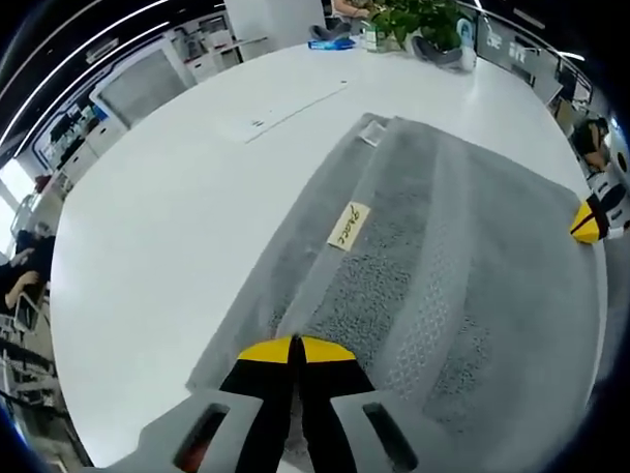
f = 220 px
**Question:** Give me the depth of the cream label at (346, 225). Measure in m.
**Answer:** 0.153 m from the camera.

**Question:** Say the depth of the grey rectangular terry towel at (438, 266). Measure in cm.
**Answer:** That's 12.6 cm.

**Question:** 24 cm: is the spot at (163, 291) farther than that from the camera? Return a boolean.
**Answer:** false

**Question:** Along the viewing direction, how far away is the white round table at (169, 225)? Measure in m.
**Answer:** 0.191 m or so.

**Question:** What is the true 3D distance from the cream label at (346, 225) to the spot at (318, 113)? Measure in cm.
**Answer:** Best guess: 20.0 cm.

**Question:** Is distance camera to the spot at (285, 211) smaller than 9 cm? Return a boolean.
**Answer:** false

